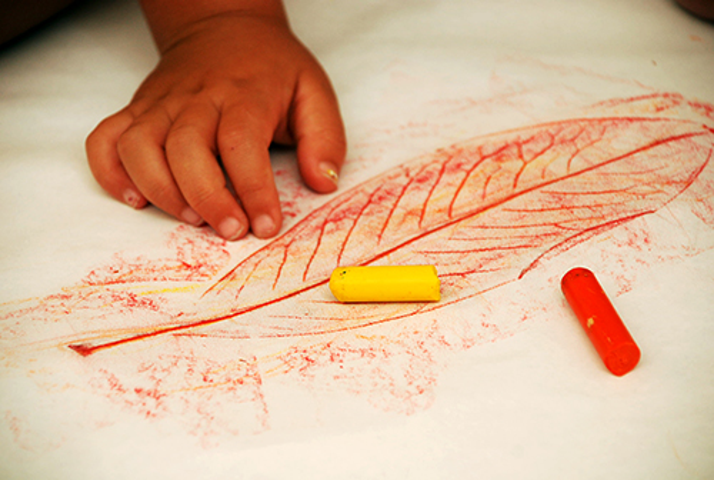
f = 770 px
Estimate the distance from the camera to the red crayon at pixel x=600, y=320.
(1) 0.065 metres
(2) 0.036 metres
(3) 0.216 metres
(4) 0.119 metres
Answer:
3
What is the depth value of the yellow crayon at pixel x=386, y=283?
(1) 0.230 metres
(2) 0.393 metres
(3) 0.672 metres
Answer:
1
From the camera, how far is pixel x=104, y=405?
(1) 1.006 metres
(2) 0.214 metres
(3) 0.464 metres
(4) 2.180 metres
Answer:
2
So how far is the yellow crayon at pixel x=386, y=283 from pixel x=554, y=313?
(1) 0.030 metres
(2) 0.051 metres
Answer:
2
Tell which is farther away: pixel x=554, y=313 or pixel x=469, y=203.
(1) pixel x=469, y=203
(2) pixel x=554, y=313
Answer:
1
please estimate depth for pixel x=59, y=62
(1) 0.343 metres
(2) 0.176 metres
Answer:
1
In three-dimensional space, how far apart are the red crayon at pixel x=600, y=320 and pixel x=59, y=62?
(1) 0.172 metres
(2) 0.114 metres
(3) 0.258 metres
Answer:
3
